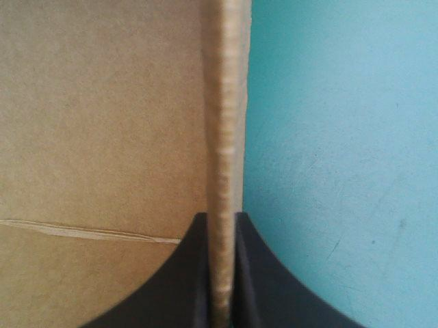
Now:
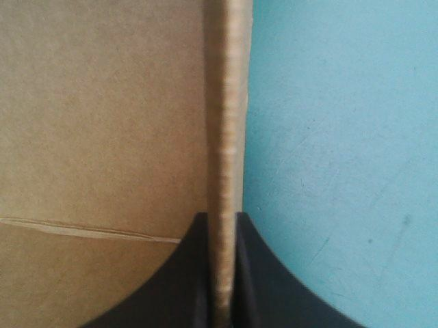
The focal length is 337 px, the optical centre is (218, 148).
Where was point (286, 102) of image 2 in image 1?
[296, 136]
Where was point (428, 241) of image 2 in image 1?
[422, 240]
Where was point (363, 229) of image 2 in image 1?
[367, 232]
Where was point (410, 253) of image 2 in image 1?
[407, 250]
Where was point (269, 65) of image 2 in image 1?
[281, 108]
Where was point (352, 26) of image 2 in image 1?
[344, 75]
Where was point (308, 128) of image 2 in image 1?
[316, 154]
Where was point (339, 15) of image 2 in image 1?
[333, 68]
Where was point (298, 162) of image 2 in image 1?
[309, 181]
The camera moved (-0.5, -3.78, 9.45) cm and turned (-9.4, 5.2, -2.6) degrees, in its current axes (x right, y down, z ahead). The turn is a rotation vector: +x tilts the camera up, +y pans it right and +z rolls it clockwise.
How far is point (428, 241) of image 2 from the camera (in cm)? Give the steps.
Match in image 1: (422, 240)
Lens distortion: small
Without the rotation = (422, 240) rotated by (9.4, -5.2, 2.6) degrees = (374, 187)
Disparity in x = 374 - 428 = -54 px
Pixels from centre = 374 - 218 = 156 px
Depth = (focal length × move right - pixels from centre × move ahead) / disparity = (337 × (-0.5) - 156 × 9.45) / (-54) = (-168.5 - 1474.2) / (-54) = -1642.7 / (-54) = 30.4 cm
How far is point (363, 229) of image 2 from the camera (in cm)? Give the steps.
Match in image 1: (367, 232)
Lens distortion: small
Without the rotation = (367, 232) rotated by (9.4, -5.2, 2.6) degrees = (326, 179)
Disparity in y = 179 - 229 = -50 px
Pixels from centre = 179 - 148 = 31 px
Depth = (focal length × move down - pixels from centre × move ahead) / disparity = (337 × (-3.78) - 31 × 9.45) / (-50) = (-1273.86 - 292.95) / (-50) = -1566.81 / (-50) = 31.3 cm
